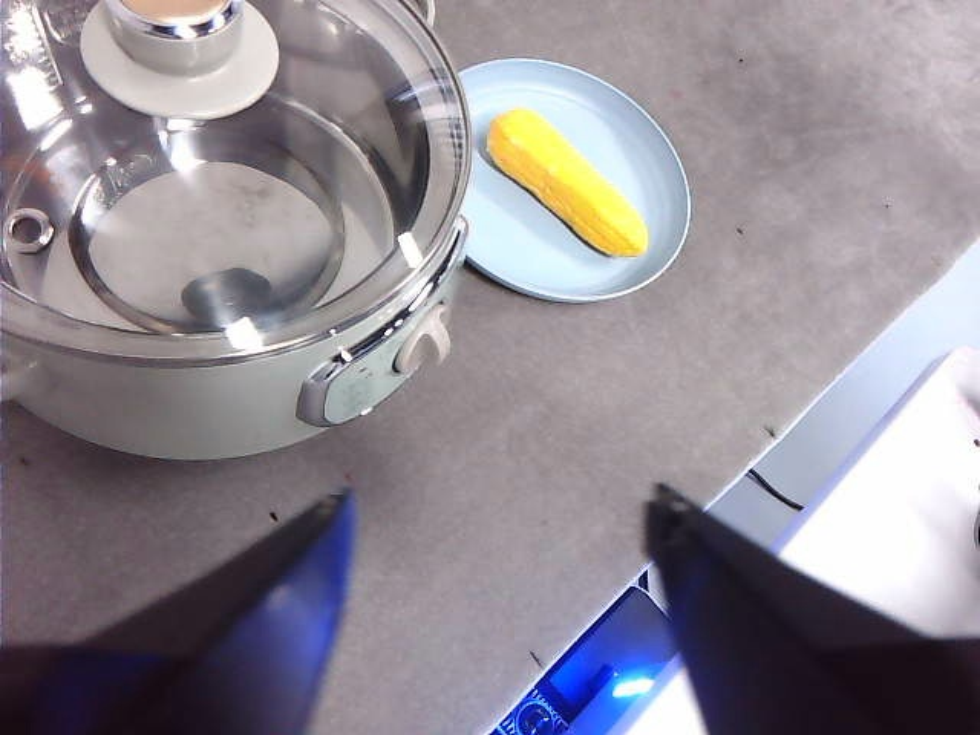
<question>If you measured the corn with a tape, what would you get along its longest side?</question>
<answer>0.134 m</answer>
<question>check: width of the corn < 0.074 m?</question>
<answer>yes</answer>
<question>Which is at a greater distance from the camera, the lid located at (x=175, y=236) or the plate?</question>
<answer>the plate</answer>
